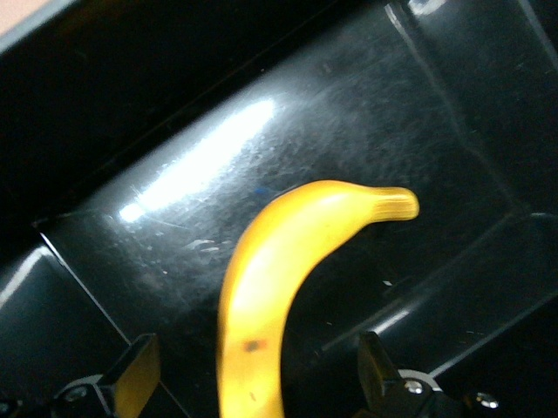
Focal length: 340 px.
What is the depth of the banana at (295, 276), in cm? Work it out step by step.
Real size ≈ 12.3 cm
Endpoints: (219, 392), (356, 185)
Apparent size = √((356 − 219)² + (392 − 185)²) = 248 px
Distance = focal length × real size / apparent size = 340 × 12.3 / 248 = 16.9 cm
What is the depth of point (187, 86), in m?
0.175
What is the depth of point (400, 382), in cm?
10.7
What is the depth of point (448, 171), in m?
0.196
